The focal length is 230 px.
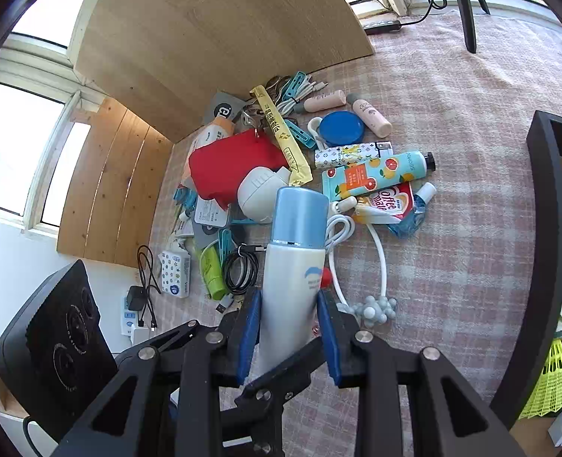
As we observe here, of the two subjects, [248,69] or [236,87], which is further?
[236,87]

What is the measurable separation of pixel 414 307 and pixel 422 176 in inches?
4.50

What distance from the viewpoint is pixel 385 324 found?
0.574 feet

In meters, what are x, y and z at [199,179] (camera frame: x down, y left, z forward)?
(-0.059, 0.097, 0.260)

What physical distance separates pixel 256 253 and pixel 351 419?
0.224 meters

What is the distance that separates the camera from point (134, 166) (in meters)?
0.520

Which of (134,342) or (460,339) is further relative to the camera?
(134,342)

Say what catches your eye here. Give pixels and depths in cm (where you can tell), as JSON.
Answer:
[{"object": "bench", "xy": [456, 247], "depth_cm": 15.1}, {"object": "Coffee Mate sachet", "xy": [393, 202], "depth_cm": 18.0}, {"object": "yellow shuttlecock", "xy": [553, 381]}, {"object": "power strip", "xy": [133, 321]}]

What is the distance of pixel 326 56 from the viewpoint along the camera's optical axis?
0.875 feet

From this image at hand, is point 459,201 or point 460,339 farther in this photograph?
point 459,201

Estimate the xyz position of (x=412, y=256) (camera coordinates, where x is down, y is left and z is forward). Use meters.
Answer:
(0.024, -0.113, 0.174)

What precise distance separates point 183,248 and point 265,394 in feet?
1.152

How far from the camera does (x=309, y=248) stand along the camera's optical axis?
4.39 inches

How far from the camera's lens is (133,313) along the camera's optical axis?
511 mm

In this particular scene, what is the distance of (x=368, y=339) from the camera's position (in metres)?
0.075

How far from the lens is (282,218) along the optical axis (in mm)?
115

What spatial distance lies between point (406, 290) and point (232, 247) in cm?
21.9

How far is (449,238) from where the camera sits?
0.156 meters
